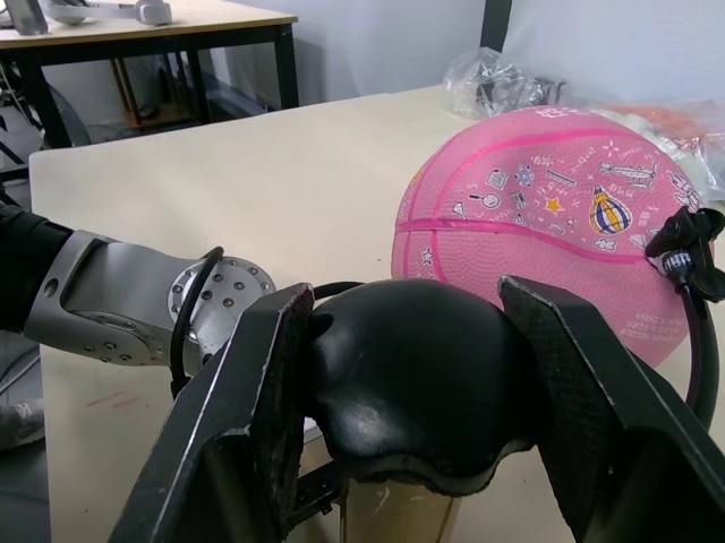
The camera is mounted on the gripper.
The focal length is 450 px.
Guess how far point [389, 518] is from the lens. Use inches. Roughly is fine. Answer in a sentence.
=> Its depth is about 4 inches.
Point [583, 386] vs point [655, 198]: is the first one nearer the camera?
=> Yes
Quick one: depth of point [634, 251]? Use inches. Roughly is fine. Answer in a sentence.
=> I'd say 8 inches.
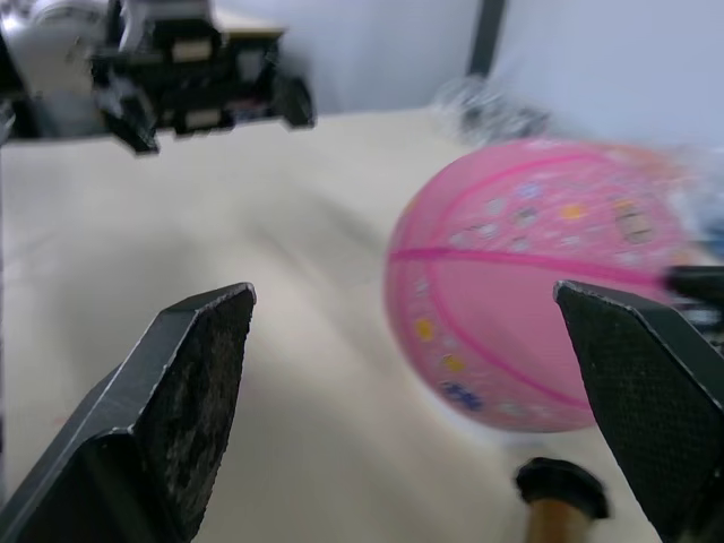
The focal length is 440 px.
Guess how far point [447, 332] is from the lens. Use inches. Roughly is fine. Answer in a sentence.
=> Its depth is about 9 inches.
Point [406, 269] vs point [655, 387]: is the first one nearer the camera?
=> No
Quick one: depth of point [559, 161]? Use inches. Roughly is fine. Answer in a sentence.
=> I'd say 9 inches.
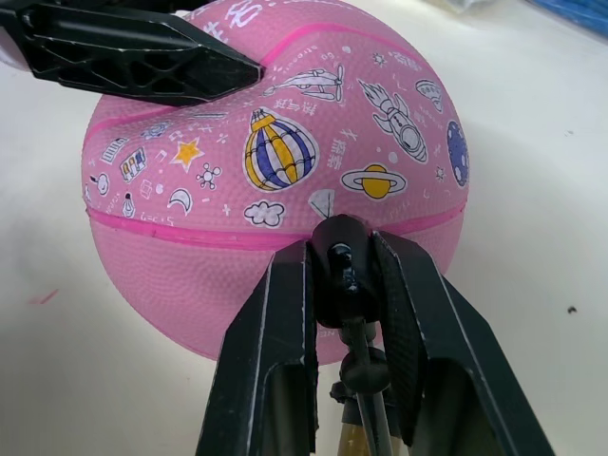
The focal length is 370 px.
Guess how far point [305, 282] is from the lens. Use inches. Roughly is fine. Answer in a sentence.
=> Its depth is about 3 inches.
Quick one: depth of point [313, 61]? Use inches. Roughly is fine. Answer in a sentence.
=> I'd say 5 inches.
